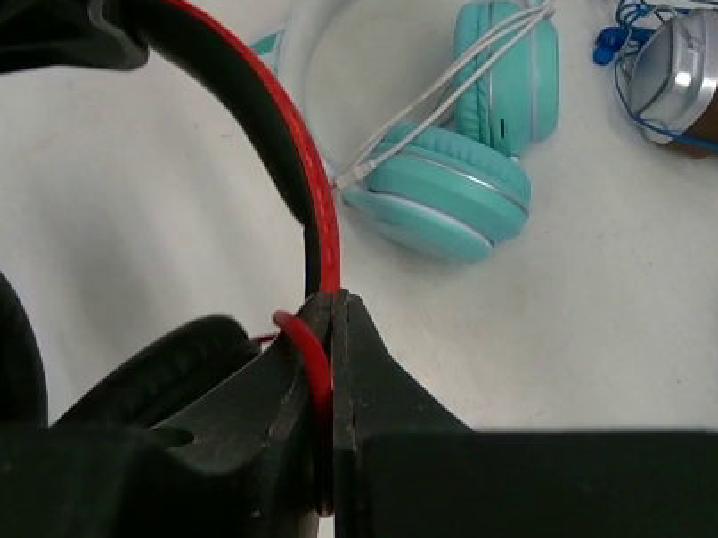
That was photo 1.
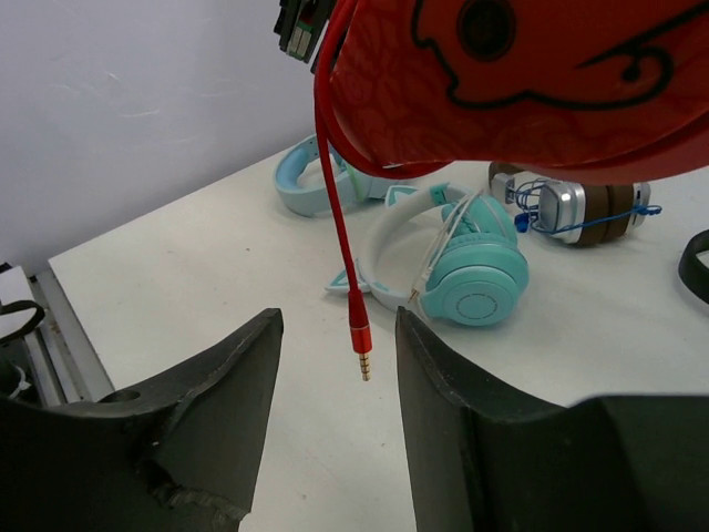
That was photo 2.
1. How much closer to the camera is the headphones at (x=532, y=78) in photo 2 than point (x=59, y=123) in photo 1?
333 millimeters
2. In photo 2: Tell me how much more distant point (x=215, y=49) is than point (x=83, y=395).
279 millimeters
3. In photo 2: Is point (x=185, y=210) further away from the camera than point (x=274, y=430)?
yes
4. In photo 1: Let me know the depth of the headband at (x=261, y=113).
198 millimeters
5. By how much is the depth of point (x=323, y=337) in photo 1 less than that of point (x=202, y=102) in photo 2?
614 millimeters
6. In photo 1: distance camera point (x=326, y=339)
116 millimeters
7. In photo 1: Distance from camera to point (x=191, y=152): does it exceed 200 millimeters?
yes
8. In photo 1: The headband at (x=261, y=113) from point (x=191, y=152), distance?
219 millimeters
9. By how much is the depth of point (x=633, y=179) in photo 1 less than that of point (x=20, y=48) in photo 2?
145 millimeters
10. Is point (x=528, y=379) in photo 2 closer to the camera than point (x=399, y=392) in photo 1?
no
